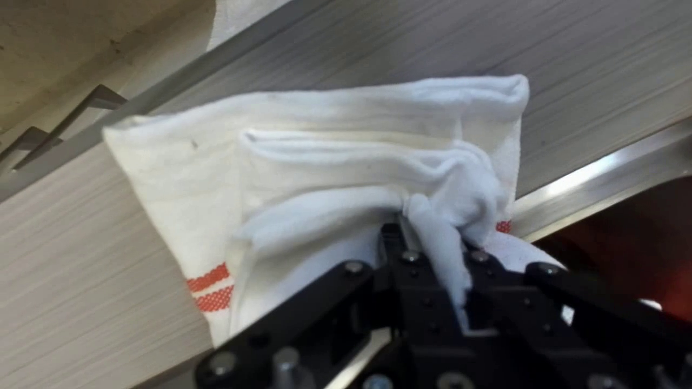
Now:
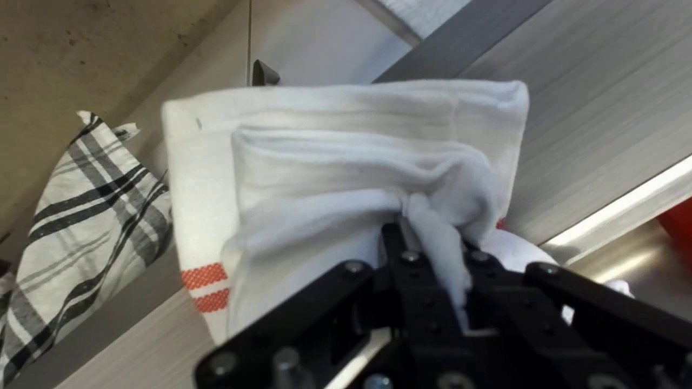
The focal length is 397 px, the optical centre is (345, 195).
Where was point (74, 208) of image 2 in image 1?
out of view
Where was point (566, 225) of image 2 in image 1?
hidden
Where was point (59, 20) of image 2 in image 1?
out of view
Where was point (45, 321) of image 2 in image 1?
out of view
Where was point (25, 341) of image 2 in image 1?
out of view
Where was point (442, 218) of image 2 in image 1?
moved
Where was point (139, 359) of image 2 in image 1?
out of view
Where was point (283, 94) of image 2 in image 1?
moved
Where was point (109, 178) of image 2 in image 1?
out of view
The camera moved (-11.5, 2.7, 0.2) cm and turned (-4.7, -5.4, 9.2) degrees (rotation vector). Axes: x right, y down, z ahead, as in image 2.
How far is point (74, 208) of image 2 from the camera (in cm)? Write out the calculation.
Same point in image 1: out of view, so can't triangulate
Depth ≈ 38.7 cm
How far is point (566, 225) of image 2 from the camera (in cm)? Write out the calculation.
Same point in image 1: hidden, so can't triangulate
Depth ≈ 20.1 cm
